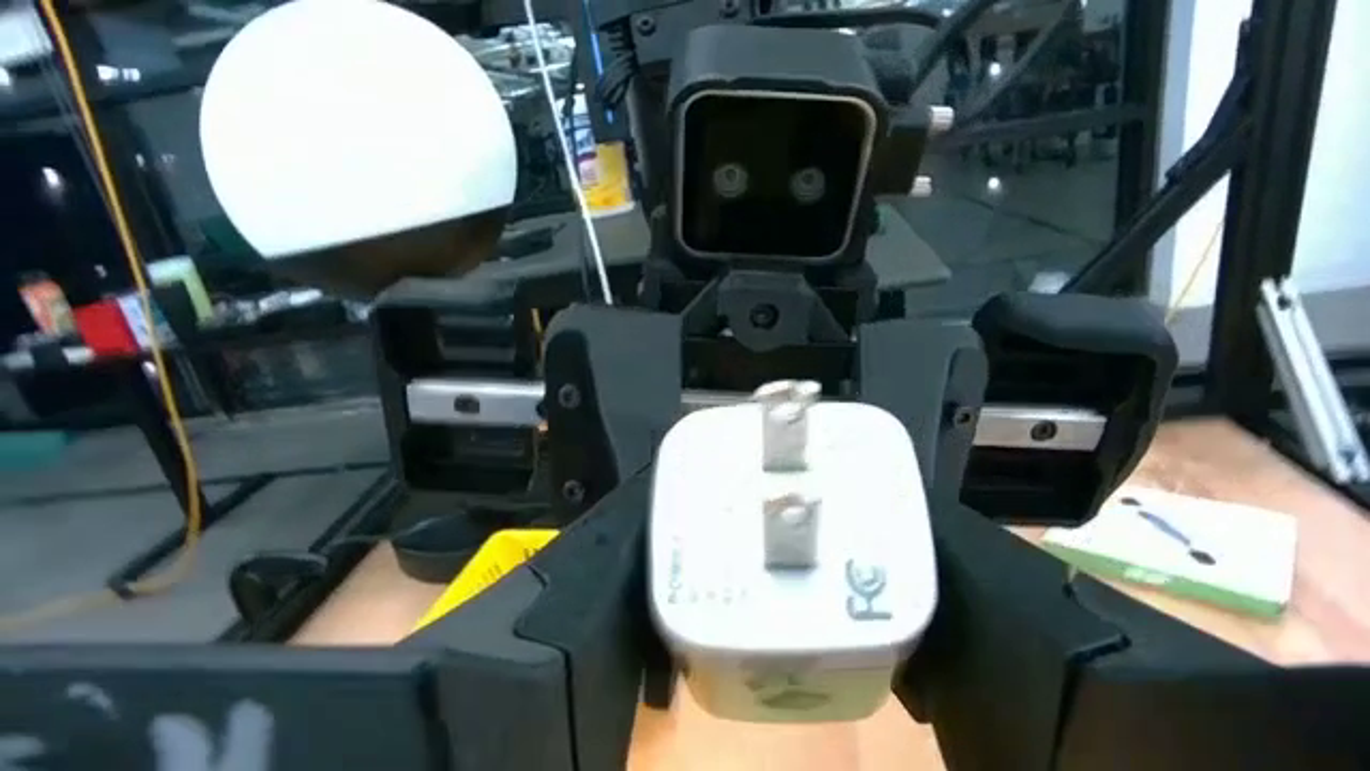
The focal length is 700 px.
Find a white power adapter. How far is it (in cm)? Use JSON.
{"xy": [793, 568], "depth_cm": 8.0}
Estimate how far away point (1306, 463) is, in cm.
49.0
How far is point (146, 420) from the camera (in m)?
2.486
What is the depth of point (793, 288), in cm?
17.4
